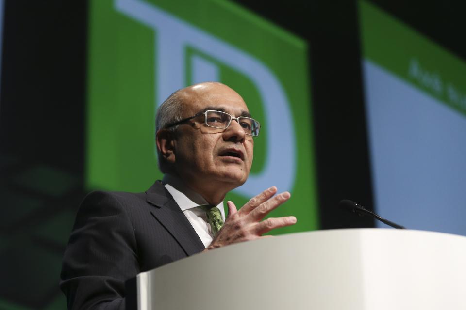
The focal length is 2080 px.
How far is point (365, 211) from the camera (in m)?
3.690
